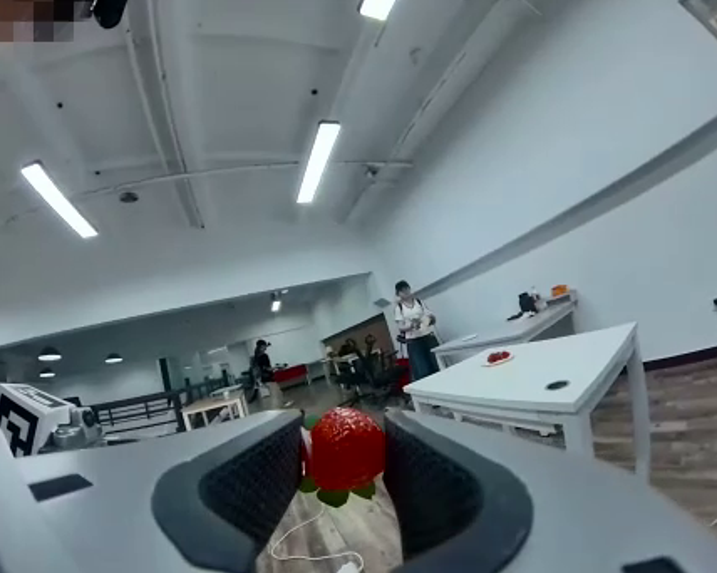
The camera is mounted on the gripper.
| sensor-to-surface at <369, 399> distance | 399 centimeters |
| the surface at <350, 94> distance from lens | 206 centimeters |
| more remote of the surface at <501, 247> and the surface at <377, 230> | The surface at <377, 230> |
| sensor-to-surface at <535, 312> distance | 210 centimeters |
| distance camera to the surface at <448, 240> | 303 centimeters |
